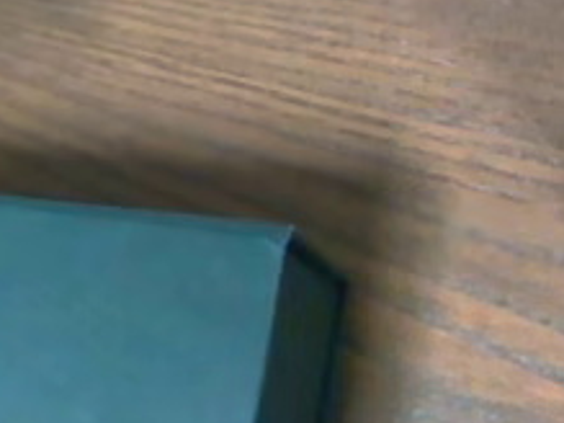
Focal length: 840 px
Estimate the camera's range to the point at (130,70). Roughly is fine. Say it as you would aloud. thirty-five centimetres
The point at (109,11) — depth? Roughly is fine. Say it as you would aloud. thirty-seven centimetres
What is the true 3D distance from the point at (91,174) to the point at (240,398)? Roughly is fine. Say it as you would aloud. sixteen centimetres
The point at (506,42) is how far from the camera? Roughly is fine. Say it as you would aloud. thirty-one centimetres
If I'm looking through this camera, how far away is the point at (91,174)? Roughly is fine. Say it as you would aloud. thirty-five centimetres
